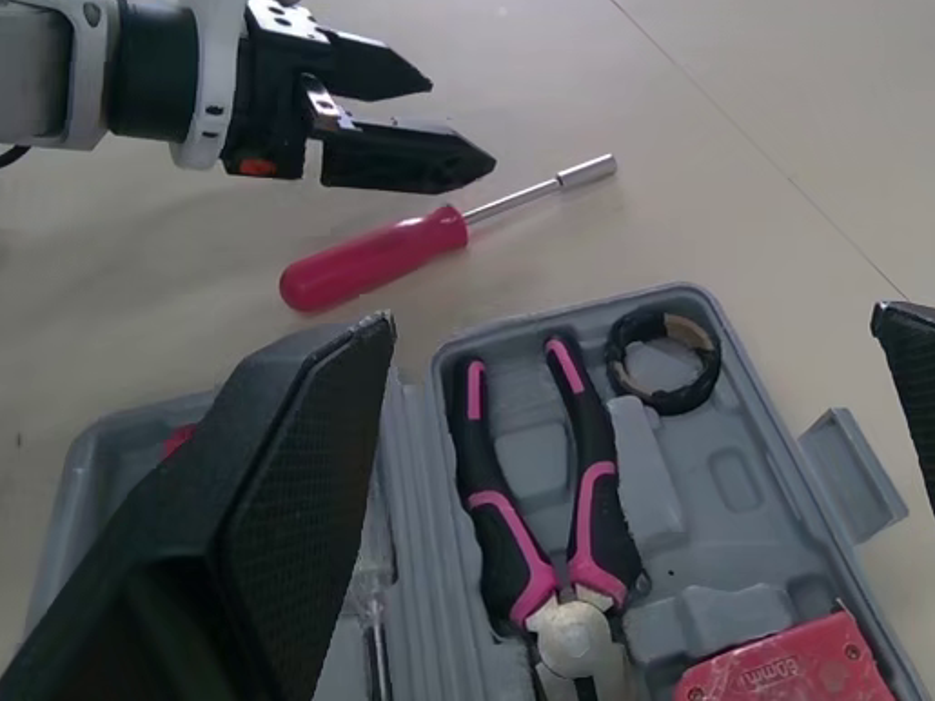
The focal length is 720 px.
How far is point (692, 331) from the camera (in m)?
0.281
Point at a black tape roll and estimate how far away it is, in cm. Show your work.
Pixel: (649, 324)
Edge pixels: (608, 333), (714, 386)
Size in the image = √((714 − 608)² + (386 − 333)²) = 119 px
Actual size ≈ 4.5 cm
Distance = focal length × actual size ÷ size in the image = 720 × 4.5 ÷ 119 = 27.2 cm
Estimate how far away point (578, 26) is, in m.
0.483
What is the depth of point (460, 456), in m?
0.250
